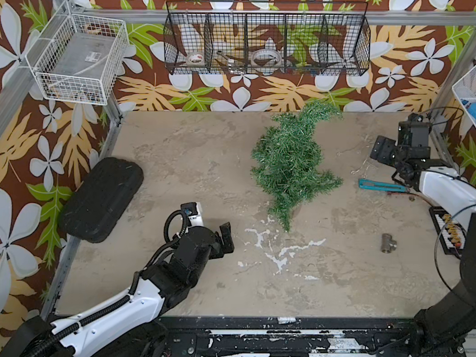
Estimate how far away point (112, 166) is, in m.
1.010
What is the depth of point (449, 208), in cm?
58.8
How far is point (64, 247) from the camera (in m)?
0.960
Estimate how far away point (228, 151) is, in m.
1.130
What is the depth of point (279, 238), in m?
0.933
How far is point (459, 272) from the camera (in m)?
0.526
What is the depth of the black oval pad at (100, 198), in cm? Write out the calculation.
True size: about 16.4 cm
Endpoints: (77, 183), (123, 213)
Apparent size = sqrt((123 - 77)^2 + (213 - 183)^2) = 55 px
Focal length: about 330 px
Distance from the camera = focal length * true size / apparent size = 330 * 16.4 / 55 = 98.4 cm
